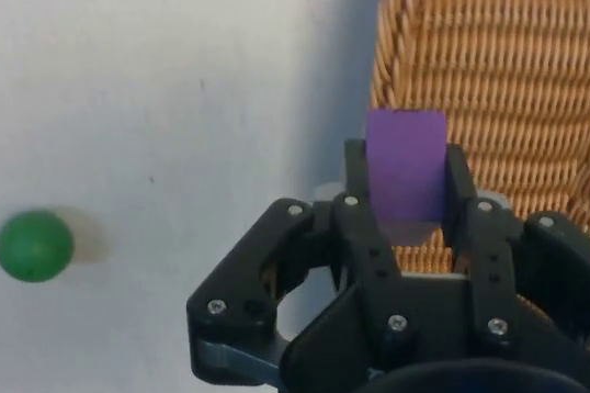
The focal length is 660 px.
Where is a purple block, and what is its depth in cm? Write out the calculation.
Position in the image: (403, 175)
Endpoints: (406, 111), (406, 224)
Span in the image = 224 - 111 = 113 px
True span ≈ 3.8 cm
Depth = focal length × true span / span in the image = 660 × 3.8 / 113 = 22.2 cm
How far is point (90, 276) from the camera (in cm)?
45.1
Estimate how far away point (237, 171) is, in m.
0.416
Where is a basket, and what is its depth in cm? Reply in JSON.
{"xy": [544, 98], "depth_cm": 39.7}
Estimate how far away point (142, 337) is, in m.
0.488
